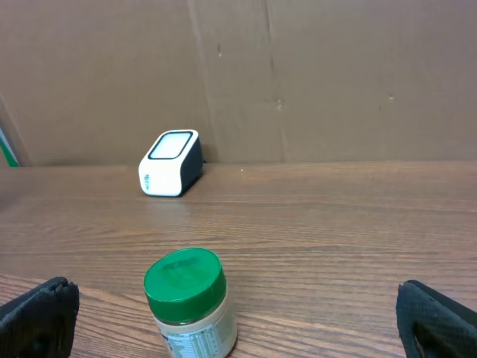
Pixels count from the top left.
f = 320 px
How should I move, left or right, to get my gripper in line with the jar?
The answer is left.
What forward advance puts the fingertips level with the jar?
I'd say 12.5cm.
